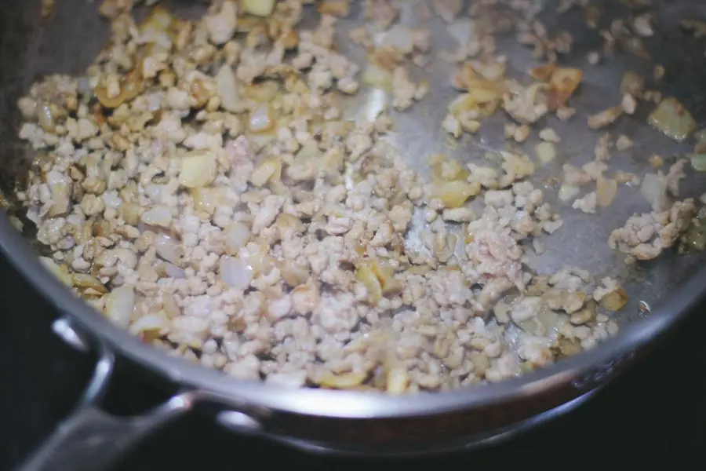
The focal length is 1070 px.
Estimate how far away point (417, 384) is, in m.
0.35
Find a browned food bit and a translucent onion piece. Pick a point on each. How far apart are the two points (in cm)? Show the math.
Browned food bit: at (672, 119), depth ≈ 40.3 cm
Translucent onion piece: at (456, 192), depth ≈ 39.2 cm
Difference in the image plane ≈ 8.7 cm
Depth difference = 40.3 - 39.2 = 1.1 cm
Total distance = sqrt(difference in the image plane^2 + depth difference^2) = sqrt(8.7^2 + 1.1^2) = 8.8 cm
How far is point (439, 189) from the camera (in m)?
0.39
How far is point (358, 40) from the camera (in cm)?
42.2
